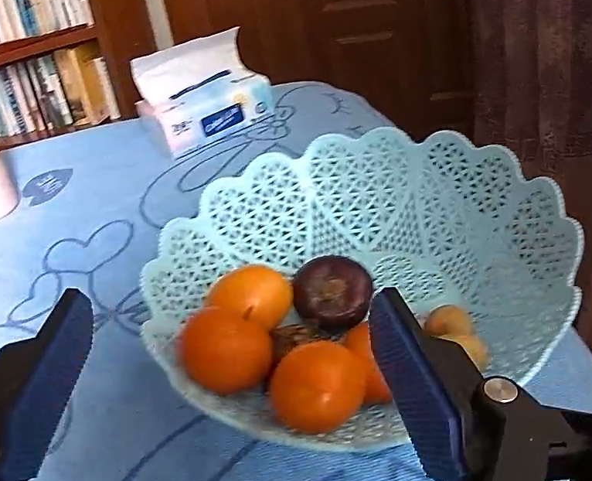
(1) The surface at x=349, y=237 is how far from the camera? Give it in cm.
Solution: Somewhere near 30.2 cm.
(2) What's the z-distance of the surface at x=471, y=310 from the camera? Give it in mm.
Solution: About 240 mm.
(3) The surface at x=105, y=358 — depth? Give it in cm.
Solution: Estimated at 25.2 cm.
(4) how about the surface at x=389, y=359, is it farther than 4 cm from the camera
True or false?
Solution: True.
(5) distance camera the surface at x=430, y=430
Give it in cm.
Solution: 8.3 cm from the camera.
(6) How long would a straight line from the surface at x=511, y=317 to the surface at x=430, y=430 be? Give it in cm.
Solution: About 15.1 cm apart.
